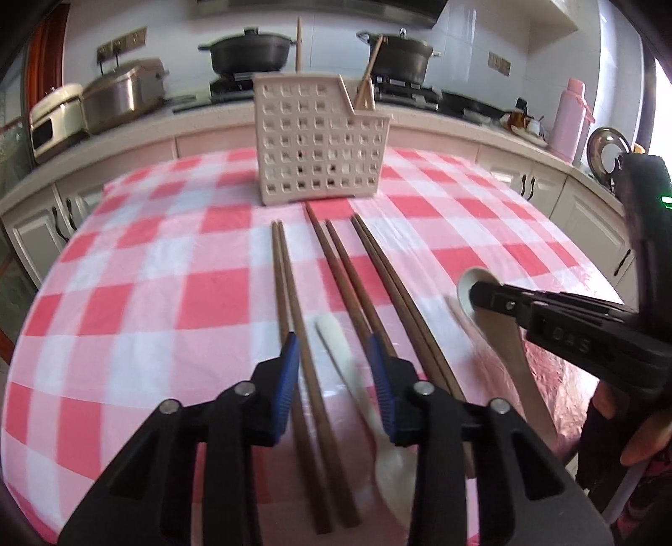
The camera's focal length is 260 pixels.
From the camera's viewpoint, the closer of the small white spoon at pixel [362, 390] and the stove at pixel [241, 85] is the small white spoon.
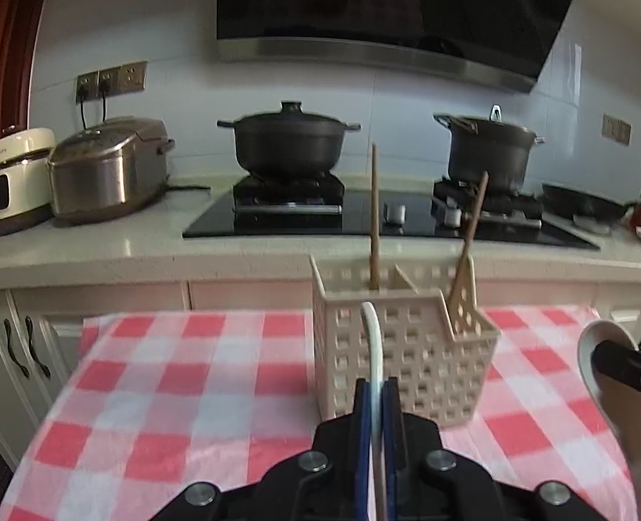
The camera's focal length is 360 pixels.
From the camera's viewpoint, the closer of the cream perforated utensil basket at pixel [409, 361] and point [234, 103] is the cream perforated utensil basket at pixel [409, 361].
